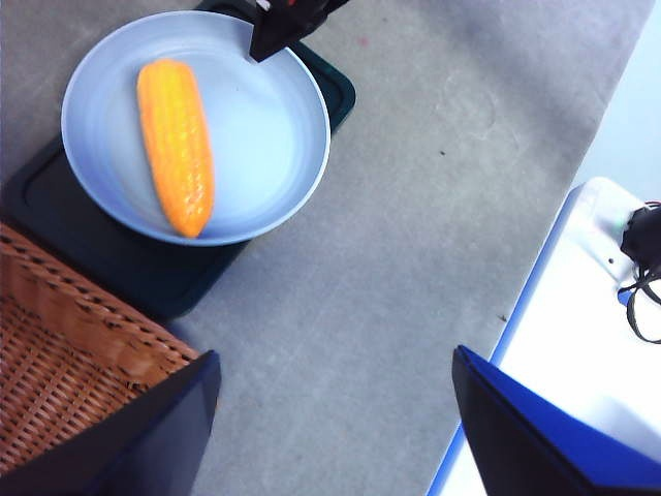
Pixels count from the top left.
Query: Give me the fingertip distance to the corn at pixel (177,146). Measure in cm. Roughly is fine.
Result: approx 28 cm
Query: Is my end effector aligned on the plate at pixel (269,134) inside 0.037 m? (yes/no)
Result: No.
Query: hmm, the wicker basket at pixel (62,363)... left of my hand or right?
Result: Left, judging by the image.
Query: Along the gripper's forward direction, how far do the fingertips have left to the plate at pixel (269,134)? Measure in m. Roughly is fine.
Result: Approx. 0.31 m.
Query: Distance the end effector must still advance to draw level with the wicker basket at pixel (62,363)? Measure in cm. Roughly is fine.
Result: 17 cm along the approach axis.
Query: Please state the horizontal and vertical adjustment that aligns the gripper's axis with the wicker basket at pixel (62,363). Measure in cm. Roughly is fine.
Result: It's 19 cm left and 11 cm down.
